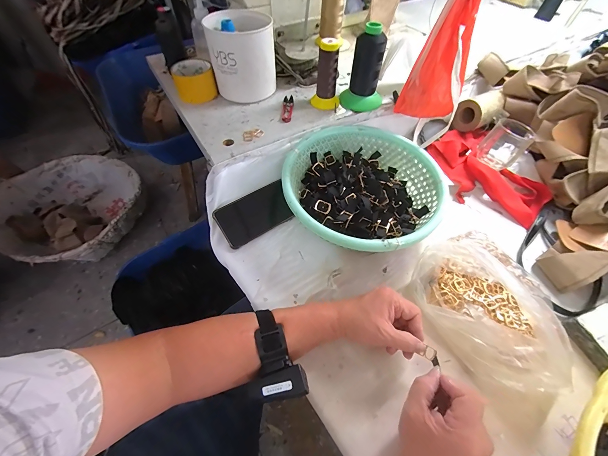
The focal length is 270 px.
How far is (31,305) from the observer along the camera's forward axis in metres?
1.233

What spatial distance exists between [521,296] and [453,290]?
9.2cm

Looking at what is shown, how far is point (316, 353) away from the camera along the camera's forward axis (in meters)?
0.379

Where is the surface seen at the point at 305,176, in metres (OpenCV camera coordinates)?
(0.003, -0.100, 0.521)

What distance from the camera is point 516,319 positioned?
0.404m

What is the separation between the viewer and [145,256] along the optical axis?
127.1 centimetres

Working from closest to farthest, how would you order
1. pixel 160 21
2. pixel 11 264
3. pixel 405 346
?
pixel 405 346 < pixel 160 21 < pixel 11 264

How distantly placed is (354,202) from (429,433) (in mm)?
306

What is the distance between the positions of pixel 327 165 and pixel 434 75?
0.245 m

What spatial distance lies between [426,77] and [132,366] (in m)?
0.620

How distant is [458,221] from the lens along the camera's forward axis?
1.690 feet

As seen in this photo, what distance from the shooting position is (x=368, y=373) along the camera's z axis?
0.369m

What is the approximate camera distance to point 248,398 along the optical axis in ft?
1.037

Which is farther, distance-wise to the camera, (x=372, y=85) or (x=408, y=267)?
(x=372, y=85)

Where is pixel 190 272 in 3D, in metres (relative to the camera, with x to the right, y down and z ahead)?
(-0.455, 0.180, 1.073)

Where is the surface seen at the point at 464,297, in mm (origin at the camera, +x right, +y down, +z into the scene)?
(252, 109, 421)

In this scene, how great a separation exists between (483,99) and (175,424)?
867 millimetres

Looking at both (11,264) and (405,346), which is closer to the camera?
(405,346)

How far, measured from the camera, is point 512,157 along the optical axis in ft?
1.830

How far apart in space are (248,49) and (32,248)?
141.8 centimetres

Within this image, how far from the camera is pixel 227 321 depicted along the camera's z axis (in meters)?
0.346

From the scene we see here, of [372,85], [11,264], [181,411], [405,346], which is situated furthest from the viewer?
[11,264]

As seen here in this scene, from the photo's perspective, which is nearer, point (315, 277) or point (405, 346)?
point (405, 346)
